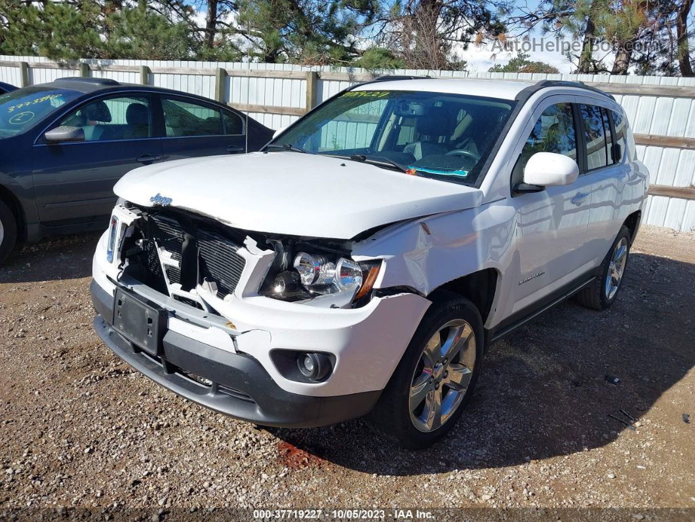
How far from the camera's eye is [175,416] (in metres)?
3.30

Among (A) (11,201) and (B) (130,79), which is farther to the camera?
(B) (130,79)

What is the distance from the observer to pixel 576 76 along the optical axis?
953cm

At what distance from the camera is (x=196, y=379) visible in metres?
3.02

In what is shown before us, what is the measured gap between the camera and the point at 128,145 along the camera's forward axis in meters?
6.05

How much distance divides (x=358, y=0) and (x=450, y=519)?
1255 centimetres

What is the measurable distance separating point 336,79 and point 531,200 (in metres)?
7.96

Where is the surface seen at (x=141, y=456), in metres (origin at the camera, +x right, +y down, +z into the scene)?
(-1.02, 0.96, 2.94)

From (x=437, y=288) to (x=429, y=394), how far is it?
1.90 ft

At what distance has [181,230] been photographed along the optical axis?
2.96m

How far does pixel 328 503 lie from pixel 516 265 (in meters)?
1.70

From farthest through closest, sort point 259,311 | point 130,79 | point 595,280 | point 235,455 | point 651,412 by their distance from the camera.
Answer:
point 130,79
point 595,280
point 651,412
point 235,455
point 259,311

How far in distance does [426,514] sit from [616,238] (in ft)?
11.6

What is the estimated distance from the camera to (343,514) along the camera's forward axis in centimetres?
266

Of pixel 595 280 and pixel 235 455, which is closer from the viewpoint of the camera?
pixel 235 455

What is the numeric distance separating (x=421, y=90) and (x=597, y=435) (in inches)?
96.6

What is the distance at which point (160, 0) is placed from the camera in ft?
51.6

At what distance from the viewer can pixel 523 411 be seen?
3.66 m

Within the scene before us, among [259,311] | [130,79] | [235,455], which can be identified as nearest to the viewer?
[259,311]

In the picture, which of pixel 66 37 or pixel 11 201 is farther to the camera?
pixel 66 37

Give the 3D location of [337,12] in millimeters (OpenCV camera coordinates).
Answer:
(-229, -5617, 13477)

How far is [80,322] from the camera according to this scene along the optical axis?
4.43 m

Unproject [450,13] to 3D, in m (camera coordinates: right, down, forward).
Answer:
(2.32, -5.59, 13.49)
